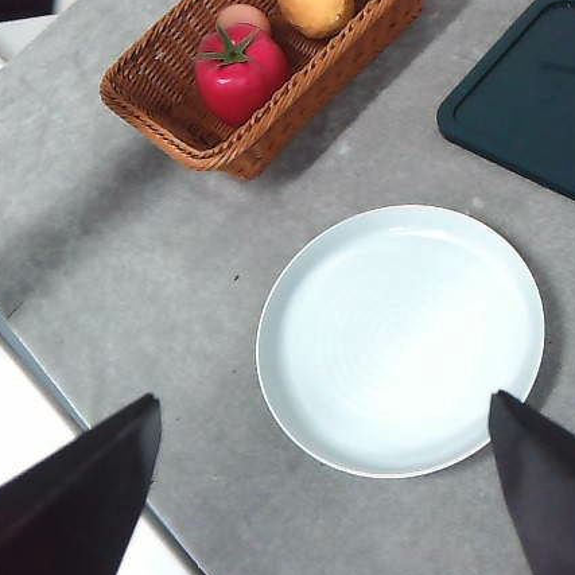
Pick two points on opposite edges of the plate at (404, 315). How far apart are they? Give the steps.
Physical span: about 18.2 cm
Opposite edges: (304, 449), (493, 231)
Span in pixels = sqrt((493 - 304)^2 + (449 - 231)^2) = 289 px
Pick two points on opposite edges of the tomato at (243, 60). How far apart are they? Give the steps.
Physical span: about 7.3 cm
Opposite edges: (204, 100), (268, 36)
Span in pixels = sqrt((268 - 204)^2 + (100 - 36)^2) = 91 px
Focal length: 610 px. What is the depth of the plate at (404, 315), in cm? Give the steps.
Depth = focal length * physical span / span in pixels = 610 * 18.2 / 289 = 38.4 cm
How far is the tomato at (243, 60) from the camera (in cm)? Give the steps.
Depth = focal length * physical span / span in pixels = 610 * 7.3 / 91 = 48.9 cm
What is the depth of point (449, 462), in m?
0.334
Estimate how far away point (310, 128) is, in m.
0.518
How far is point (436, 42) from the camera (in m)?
0.517
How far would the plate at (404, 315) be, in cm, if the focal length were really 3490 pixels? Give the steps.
Depth = focal length * physical span / span in pixels = 3490 * 18.2 / 289 = 219.8 cm
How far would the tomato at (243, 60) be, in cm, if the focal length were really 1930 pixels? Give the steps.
Depth = focal length * physical span / span in pixels = 1930 * 7.3 / 91 = 154.8 cm
